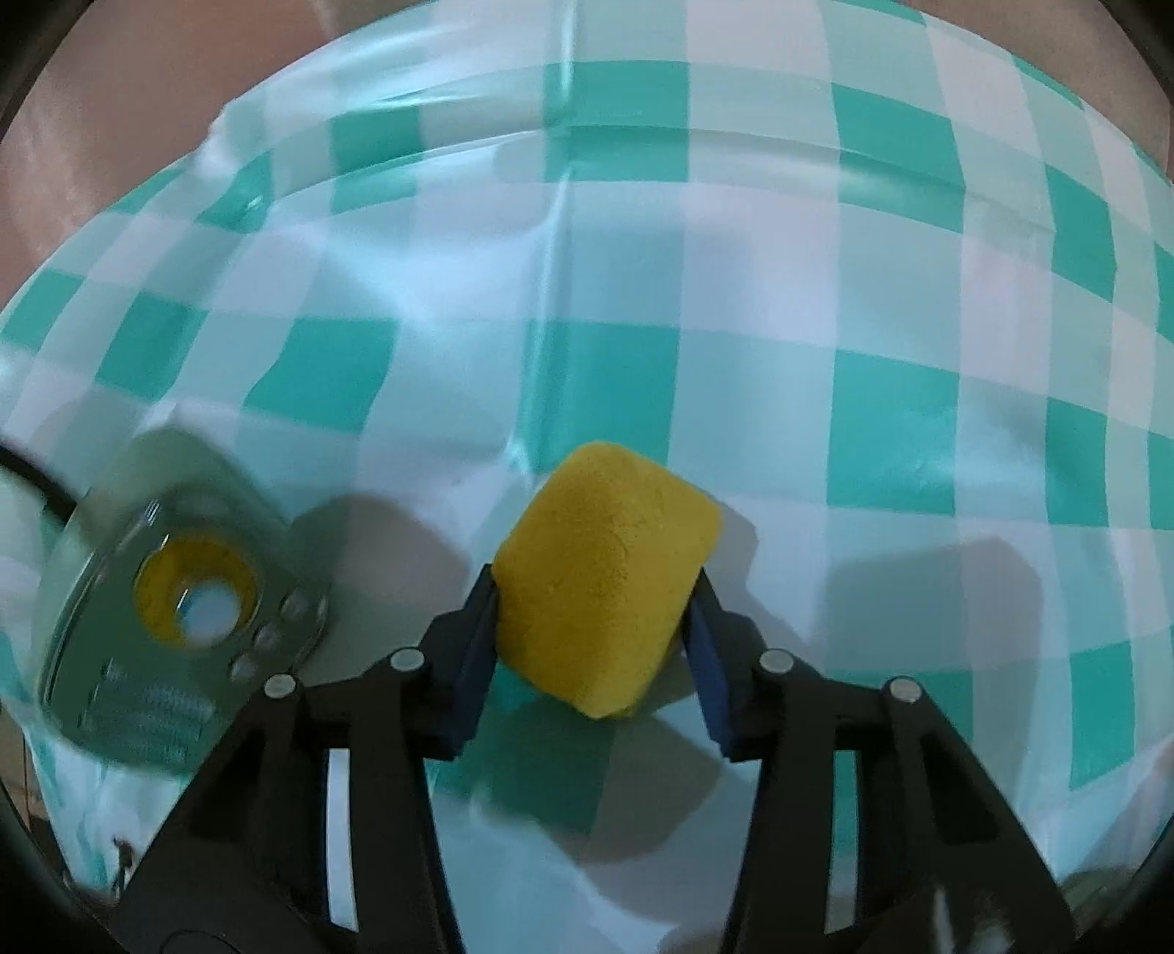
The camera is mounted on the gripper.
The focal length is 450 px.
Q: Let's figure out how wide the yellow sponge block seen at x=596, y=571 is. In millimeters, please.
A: 47 millimeters
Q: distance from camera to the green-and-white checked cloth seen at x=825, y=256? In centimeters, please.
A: 13.3 centimeters
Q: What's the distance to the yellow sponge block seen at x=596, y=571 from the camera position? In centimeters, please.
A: 10.4 centimeters
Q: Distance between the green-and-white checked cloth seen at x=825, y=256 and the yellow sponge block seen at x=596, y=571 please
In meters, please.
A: 0.131 meters
